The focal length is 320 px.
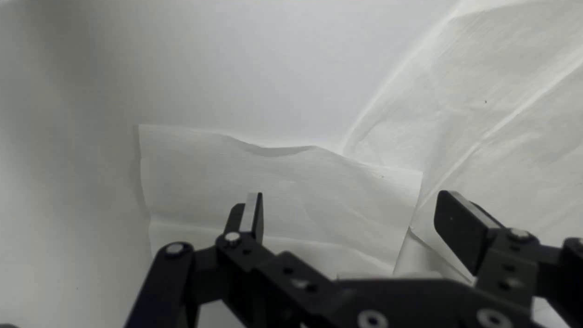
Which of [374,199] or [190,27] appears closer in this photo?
[190,27]

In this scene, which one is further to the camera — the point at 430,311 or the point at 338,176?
the point at 338,176

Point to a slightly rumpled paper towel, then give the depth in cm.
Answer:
(290, 183), 23.1 cm

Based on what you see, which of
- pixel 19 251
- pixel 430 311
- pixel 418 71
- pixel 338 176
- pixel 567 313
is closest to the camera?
pixel 430 311

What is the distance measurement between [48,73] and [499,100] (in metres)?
0.30

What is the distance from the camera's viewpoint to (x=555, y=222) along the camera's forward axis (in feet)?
0.73

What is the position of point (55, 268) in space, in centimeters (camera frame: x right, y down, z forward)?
(-22.3, 9.9, 29.5)

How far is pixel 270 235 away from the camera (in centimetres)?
25.1

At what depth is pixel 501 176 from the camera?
0.696 ft

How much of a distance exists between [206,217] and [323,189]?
0.315 feet

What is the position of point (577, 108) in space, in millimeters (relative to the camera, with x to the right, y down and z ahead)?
(169, -33, 191)

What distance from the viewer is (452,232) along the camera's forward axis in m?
0.15

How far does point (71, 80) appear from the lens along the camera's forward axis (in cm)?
22.0

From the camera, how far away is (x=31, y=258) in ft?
0.96

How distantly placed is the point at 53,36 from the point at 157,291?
0.21 m

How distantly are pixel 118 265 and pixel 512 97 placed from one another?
330 millimetres

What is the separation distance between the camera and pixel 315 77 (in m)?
0.20

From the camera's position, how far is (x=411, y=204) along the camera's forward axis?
0.732ft
